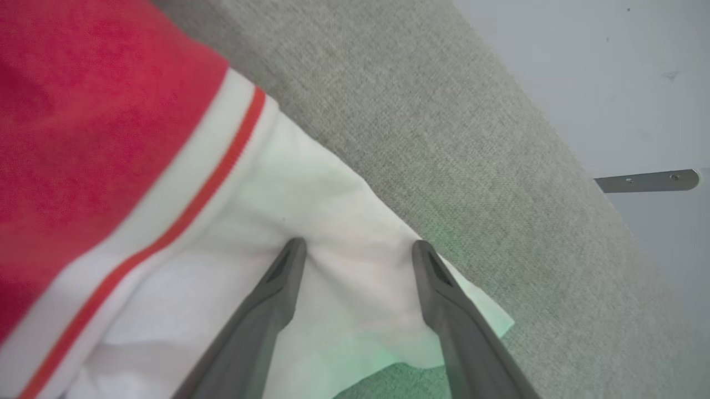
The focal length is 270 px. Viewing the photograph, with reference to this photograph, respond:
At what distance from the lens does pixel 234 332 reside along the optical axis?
0.066 meters

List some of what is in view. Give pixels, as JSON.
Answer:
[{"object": "grey metal bracket", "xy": [647, 179]}]

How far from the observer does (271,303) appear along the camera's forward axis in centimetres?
7.6

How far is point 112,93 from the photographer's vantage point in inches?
3.08

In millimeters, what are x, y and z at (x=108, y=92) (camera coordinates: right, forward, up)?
(-72, 78, 32)

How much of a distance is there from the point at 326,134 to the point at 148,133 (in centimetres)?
6.1

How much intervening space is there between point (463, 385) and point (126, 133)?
11.1cm

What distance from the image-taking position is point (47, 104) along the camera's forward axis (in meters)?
0.075

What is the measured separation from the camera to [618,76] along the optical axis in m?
0.227

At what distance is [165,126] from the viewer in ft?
0.269

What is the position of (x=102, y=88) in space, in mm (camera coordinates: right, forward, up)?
(-74, 78, 33)

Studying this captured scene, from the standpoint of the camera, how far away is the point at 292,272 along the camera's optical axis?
8.6 centimetres

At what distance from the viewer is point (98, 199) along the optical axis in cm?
7.6
